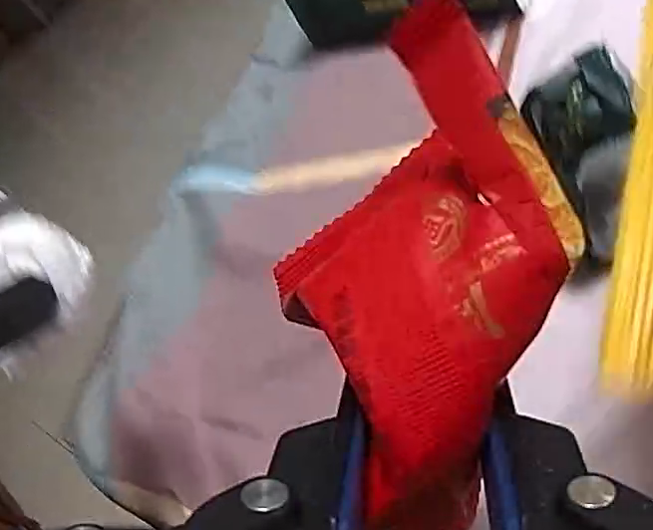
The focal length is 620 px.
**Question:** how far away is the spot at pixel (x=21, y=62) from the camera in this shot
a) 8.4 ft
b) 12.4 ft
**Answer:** b) 12.4 ft

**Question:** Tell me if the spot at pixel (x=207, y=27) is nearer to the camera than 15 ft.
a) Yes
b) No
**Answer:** a) Yes

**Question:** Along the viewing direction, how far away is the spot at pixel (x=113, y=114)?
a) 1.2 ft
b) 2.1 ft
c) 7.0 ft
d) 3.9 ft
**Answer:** c) 7.0 ft

